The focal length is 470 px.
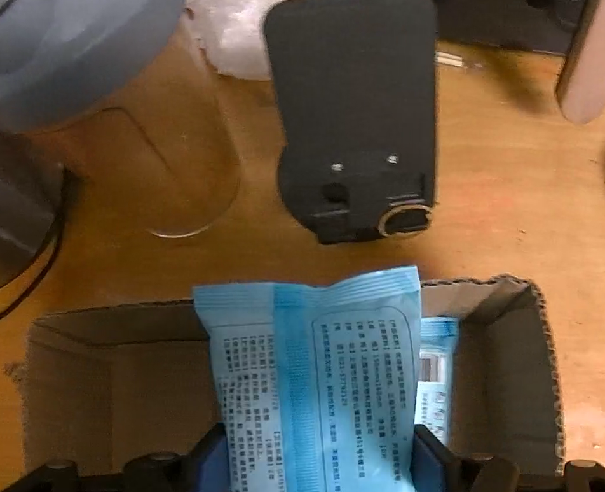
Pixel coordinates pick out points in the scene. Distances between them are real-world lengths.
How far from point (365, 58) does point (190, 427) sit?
7.98 inches

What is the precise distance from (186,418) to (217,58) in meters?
0.221

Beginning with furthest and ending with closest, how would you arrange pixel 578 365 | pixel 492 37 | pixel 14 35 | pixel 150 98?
1. pixel 492 37
2. pixel 578 365
3. pixel 150 98
4. pixel 14 35

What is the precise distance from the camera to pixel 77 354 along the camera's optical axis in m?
0.227

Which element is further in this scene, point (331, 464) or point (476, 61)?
point (476, 61)

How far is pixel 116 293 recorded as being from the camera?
10.87 inches

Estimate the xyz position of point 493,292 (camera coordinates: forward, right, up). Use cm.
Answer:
(18.8, 8.1, -1.8)

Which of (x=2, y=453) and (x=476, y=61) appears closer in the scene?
(x=2, y=453)

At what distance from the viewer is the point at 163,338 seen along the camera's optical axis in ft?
0.812

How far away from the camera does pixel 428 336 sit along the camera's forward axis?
8.88 inches

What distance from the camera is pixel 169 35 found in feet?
0.473

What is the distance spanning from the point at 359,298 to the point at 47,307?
23.6 centimetres

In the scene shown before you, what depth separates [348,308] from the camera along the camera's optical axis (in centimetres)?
13.4

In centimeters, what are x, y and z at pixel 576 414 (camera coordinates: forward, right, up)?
(22.3, 15.7, -9.0)

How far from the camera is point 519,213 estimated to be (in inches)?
10.47

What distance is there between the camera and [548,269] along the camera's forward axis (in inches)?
9.95

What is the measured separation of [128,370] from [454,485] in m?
0.215

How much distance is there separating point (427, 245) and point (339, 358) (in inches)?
6.00

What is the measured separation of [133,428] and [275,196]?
16.0 cm

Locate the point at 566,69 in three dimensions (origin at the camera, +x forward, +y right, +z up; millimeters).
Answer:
(230, 149, 108)

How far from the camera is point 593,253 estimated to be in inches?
9.94

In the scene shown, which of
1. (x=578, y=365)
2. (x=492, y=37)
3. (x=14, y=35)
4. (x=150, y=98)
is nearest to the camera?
(x=14, y=35)

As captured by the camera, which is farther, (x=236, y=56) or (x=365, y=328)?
(x=236, y=56)
